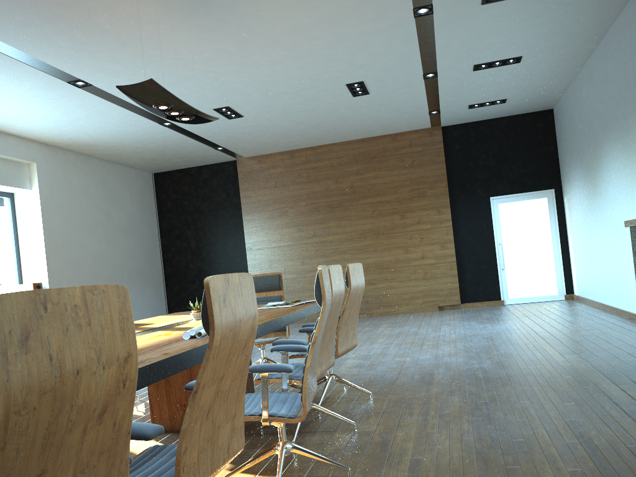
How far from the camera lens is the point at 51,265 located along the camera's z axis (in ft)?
30.2

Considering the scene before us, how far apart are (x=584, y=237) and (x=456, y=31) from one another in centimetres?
469

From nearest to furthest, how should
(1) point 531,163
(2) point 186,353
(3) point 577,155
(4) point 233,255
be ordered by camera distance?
(2) point 186,353 → (3) point 577,155 → (1) point 531,163 → (4) point 233,255

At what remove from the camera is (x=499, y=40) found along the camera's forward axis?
6.91 m

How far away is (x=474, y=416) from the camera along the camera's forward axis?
12.2 ft

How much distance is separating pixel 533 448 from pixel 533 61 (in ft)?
21.2

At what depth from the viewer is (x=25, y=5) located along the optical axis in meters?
4.90

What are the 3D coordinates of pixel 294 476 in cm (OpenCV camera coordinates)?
(-13, 115, 298)

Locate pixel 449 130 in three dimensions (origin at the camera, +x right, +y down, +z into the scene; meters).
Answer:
(2.67, -2.69, 11.13)

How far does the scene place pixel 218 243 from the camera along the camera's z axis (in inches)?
486

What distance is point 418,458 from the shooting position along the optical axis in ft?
10.0

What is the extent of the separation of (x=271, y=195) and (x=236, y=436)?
10010 mm

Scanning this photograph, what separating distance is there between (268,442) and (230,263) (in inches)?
350

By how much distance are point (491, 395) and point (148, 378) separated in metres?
2.91

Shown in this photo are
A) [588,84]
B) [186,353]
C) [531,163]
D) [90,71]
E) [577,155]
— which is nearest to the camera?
[186,353]

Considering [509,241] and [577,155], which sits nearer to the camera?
[577,155]

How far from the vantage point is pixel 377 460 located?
3090 millimetres

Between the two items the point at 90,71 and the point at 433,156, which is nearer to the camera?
the point at 90,71

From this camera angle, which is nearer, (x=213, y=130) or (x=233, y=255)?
(x=213, y=130)

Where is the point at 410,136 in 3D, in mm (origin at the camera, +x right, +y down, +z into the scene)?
(1893, -2588, 11215)

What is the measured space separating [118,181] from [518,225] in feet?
26.7

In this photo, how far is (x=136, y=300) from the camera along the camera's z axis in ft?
37.8

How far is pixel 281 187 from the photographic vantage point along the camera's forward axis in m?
11.9
